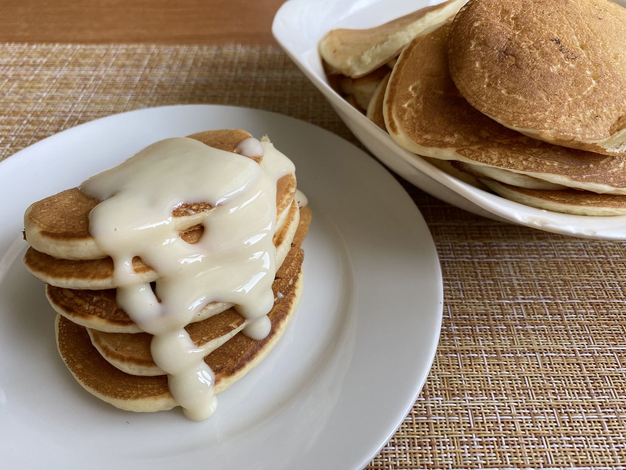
### Distance of the surface at (333, 237) from the lens in centimetres? Number only.
30.2

### Which is farther out, the condensed milk topping at (183, 262) or the surface at (348, 306)?
surface at (348, 306)

### Any idea how far the surface at (333, 237) is from the condensed milk topping at (183, 262) in centimetres? Number only.
9.6

### When you look at this picture and think about how far things are from the camera, which would you say is nearer, the surface at (609, 319) or the surface at (192, 239)?
surface at (192, 239)

### Depth to the golden brown pancake at (74, 210), please. Use centimetres. Number only.
23.6

